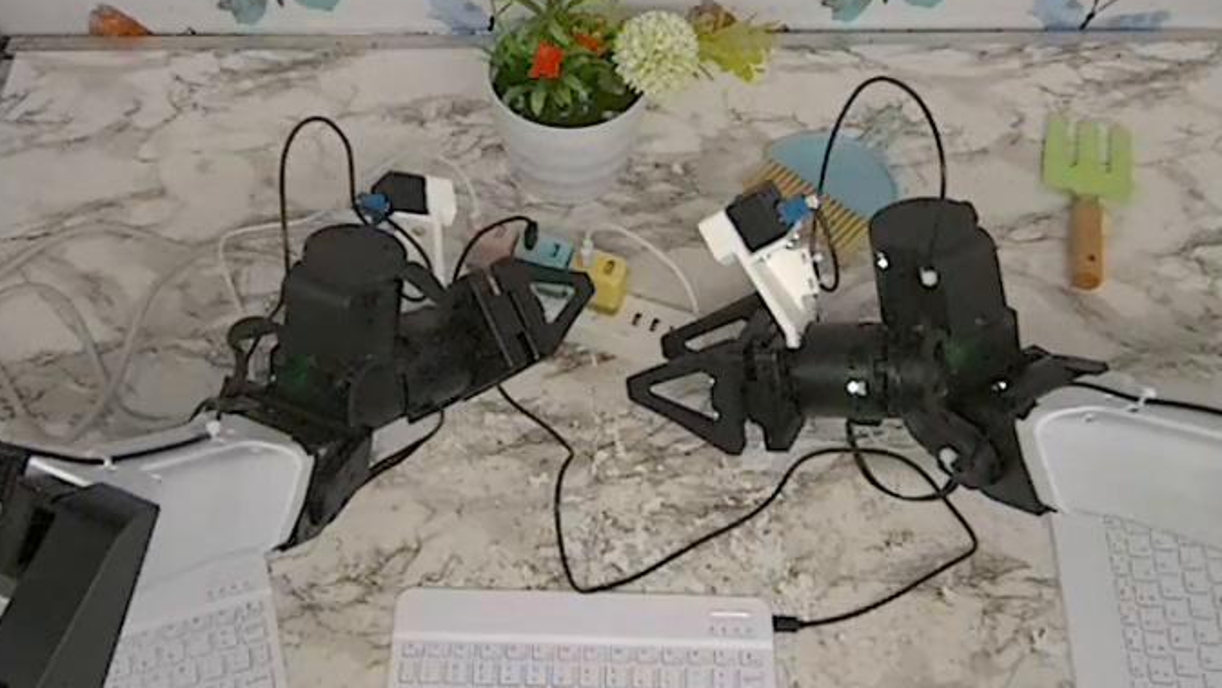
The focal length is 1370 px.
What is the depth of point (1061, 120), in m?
1.180
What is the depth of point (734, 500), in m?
0.956
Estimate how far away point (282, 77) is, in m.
1.217
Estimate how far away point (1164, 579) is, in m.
0.913
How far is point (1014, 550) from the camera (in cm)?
93.0
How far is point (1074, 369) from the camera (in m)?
0.706
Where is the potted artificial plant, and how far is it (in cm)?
(571, 77), 100.6 cm
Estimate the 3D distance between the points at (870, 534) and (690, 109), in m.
0.405
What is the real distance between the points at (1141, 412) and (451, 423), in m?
0.506
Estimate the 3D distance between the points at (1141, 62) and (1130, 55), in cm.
1.2
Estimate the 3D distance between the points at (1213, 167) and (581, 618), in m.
0.659
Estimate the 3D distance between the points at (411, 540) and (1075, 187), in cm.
60.9
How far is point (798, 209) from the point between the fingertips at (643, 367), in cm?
14.8
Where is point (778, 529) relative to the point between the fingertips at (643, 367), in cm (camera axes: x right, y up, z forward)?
9.7, -12.3, 8.2
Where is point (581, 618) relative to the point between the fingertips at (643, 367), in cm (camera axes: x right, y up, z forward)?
-3.8, -16.9, 3.7
